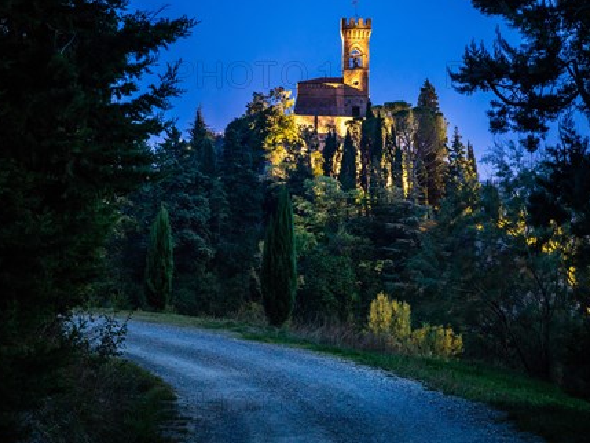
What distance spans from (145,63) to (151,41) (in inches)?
13.0

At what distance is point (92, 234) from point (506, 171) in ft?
42.9

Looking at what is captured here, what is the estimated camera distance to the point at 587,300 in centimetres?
973

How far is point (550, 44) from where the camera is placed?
762cm

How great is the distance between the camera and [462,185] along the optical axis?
22965mm

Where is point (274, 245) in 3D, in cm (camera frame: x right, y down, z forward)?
(-83, 96, 2475)

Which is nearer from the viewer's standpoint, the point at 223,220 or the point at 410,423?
the point at 410,423

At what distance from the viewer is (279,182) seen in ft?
156

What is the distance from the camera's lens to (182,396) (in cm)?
921

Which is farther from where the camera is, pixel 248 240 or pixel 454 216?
pixel 248 240

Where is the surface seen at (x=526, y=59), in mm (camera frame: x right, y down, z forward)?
(3023, -2114, 8057)

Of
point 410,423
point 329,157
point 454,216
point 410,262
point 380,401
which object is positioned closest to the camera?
point 410,423

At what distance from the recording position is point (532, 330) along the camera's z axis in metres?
17.0

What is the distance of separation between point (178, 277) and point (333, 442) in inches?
1139

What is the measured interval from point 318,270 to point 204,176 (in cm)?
1132

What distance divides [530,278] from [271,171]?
34.2m

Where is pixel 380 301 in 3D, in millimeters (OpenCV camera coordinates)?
(3510, 3315, 25438)

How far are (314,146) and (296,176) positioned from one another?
23.3 metres

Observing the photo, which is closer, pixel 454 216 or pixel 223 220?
pixel 454 216

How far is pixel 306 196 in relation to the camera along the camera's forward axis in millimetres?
46185

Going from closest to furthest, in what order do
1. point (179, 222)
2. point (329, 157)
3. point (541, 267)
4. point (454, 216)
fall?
point (541, 267) < point (454, 216) < point (179, 222) < point (329, 157)

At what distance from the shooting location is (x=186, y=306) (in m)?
32.1

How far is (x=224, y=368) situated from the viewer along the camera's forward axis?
11924mm
